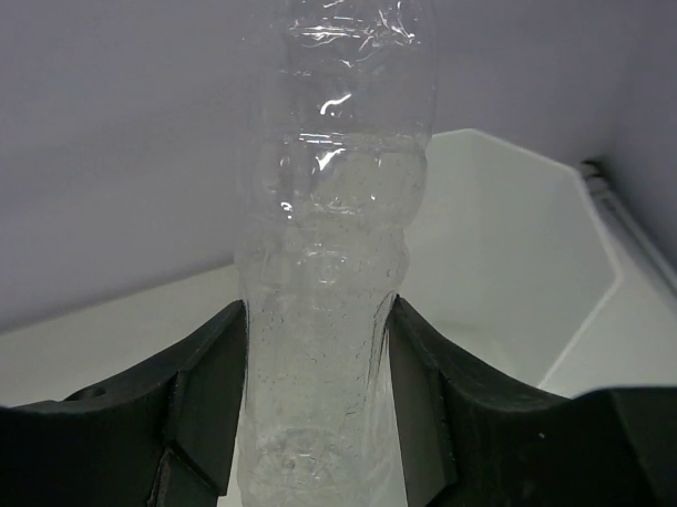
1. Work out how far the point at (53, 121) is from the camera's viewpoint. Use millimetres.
Somewhere near 466 mm.
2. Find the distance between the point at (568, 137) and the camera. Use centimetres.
The camera is 61.5 cm from the point at (568, 137).
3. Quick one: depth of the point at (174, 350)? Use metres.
I'd estimate 0.100 m.
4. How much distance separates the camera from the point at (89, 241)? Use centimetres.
Estimated at 61.6 cm.
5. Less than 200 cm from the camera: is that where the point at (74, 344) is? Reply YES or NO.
YES
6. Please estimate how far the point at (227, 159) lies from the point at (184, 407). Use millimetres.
503 mm
